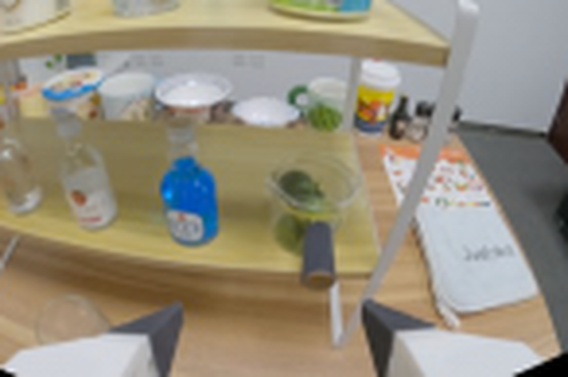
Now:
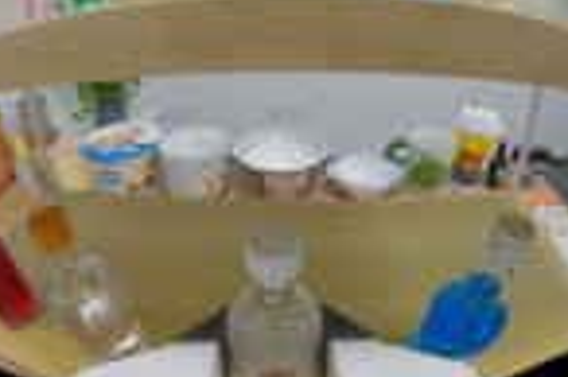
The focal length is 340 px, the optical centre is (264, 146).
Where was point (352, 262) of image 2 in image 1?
hidden
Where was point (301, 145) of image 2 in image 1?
[213, 88]
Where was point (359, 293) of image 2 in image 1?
hidden
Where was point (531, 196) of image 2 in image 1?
[439, 151]
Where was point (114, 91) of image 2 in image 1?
hidden
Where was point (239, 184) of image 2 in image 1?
[164, 119]
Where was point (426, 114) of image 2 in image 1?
hidden
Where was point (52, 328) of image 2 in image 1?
out of view
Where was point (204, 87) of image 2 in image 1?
hidden
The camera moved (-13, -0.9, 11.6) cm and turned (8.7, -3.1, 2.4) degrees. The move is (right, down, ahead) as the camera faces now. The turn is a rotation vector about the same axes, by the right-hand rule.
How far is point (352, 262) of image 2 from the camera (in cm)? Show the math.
Match in image 1: hidden, so can't triangulate
Estimated depth ≈ 21.9 cm
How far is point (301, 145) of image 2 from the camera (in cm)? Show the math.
Match in image 1: (213, 88)
Lens distortion: small
Corrected for the turn = (213, 88) rotated by (-8.7, 3.1, -2.4) degrees = (231, 142)
Parallax in x = 231 - 301 = -70 px
Pixels from centre = 231 - 264 = -33 px
Depth = (focal length · move right - pixels from centre · move ahead) / parallax = (340 · (-13) - (-33) · 11.6) / (-70) = (-4420 - (-382.8)) / (-70) = -4037.2 / (-70) = 57.7 cm
